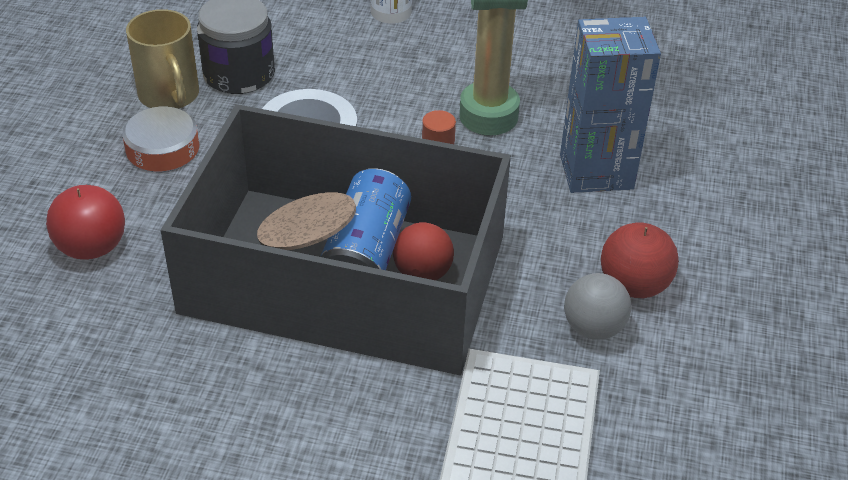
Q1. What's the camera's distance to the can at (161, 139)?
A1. Maybe 1.37 m.

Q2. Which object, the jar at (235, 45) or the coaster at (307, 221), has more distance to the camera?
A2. The jar.

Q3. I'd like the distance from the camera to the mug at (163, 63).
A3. I'd estimate 1.41 m.

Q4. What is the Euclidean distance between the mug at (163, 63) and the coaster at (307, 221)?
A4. Somewhere around 0.34 m.

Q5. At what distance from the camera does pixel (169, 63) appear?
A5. It's 1.40 m away.

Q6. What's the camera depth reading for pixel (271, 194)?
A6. I'd say 1.36 m.

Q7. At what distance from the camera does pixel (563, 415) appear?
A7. It's 1.13 m away.

